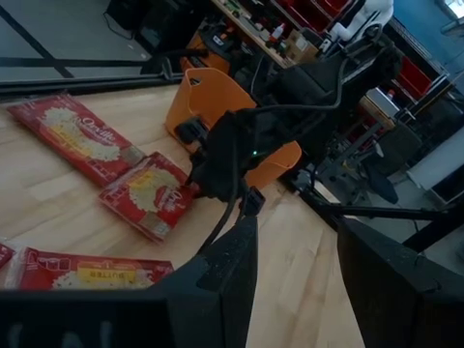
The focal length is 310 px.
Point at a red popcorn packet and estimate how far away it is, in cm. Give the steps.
Pixel: (101, 154)
Edges: (35, 100), (124, 171)
Apparent size = sqrt((124 - 35)**2 + (171 - 100)**2) = 114 px
Physical size ~ 16.0 cm
Distance = focal length * physical size / apparent size = 310 * 16.0 / 114 = 43.5 cm
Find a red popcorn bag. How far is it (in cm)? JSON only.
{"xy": [43, 271], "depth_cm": 31.0}
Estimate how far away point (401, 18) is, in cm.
439.6
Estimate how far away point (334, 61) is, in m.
0.437
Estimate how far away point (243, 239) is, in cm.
8.5
